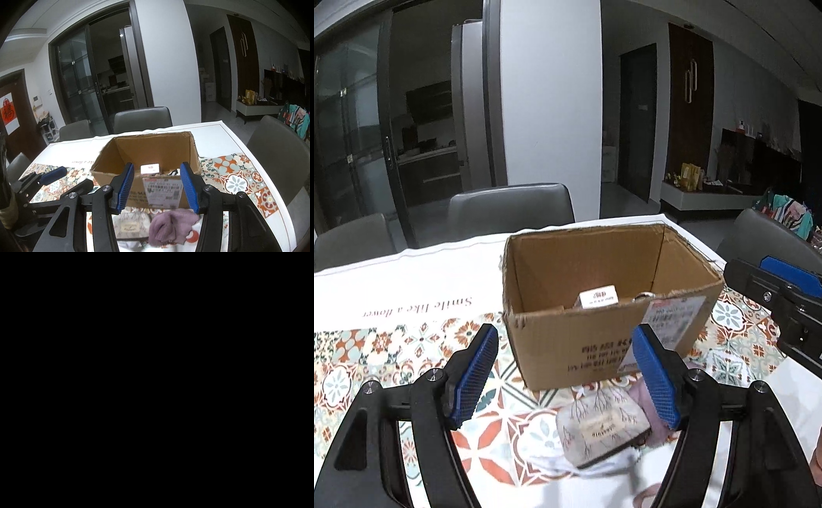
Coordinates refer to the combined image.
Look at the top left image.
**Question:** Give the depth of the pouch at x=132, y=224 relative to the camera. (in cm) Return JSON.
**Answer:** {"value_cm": 21.8}

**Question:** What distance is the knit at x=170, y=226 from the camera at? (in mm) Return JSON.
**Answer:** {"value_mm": 185}

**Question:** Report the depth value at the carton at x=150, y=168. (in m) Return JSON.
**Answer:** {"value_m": 0.314}

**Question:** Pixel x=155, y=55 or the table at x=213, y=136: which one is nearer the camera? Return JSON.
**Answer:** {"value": "table at x=213, y=136"}

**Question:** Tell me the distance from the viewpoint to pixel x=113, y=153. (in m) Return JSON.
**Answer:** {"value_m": 0.340}

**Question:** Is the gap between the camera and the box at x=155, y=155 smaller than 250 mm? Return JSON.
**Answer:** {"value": false}

